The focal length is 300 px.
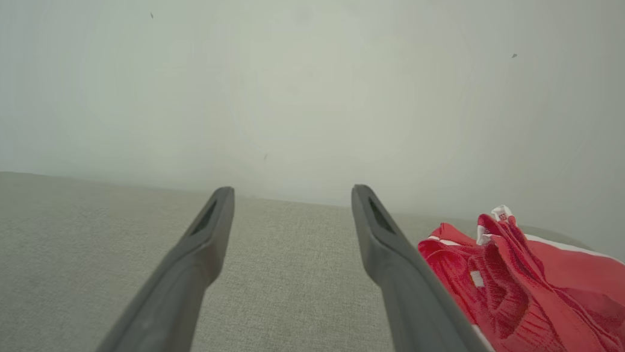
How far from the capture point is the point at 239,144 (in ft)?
1.811

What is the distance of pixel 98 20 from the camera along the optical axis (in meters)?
0.499

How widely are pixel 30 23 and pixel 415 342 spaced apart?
77.9 centimetres

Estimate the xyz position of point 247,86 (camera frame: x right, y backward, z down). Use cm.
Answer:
(-11.2, -50.6, -15.3)

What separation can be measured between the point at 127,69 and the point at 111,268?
40.0 centimetres

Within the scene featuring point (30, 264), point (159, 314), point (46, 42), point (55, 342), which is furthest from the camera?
point (46, 42)

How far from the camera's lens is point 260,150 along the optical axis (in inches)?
21.68

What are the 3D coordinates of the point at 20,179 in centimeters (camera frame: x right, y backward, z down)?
(-49.1, -46.4, 0.5)

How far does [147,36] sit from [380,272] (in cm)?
57.7

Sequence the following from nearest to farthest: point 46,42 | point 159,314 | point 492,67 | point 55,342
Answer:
point 159,314 < point 55,342 < point 492,67 < point 46,42

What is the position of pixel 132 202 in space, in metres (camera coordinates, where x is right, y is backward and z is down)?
(-0.254, -0.403, 0.037)

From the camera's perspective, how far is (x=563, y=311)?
17.1 centimetres

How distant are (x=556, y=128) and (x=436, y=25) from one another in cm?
24.5

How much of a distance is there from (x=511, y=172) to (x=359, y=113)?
0.889 ft

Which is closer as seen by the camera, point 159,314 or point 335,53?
point 159,314

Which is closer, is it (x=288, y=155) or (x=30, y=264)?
(x=30, y=264)

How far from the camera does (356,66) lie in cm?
47.0

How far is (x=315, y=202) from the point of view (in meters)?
0.577

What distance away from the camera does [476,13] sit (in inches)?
16.50

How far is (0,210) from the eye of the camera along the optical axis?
1.214 feet

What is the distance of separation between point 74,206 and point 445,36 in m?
0.573

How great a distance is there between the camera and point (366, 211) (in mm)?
97

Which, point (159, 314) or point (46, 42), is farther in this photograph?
point (46, 42)
